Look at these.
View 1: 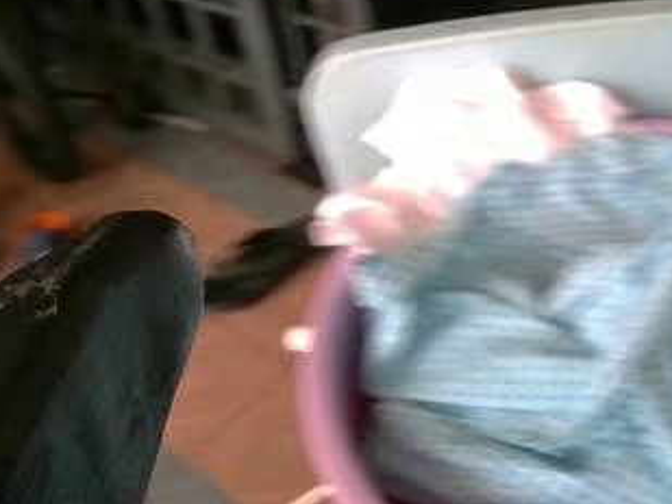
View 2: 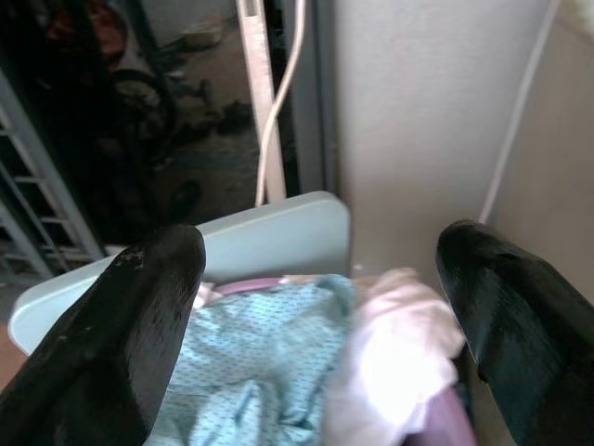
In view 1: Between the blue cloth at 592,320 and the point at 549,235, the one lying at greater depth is the point at 549,235.
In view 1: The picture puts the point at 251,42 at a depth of 139.2 cm.
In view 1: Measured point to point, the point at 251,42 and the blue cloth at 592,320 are 109.2 cm apart.
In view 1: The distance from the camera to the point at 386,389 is 41.7 cm.
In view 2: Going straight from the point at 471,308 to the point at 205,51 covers 87.5 cm.
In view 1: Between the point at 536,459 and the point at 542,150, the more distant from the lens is the point at 542,150.
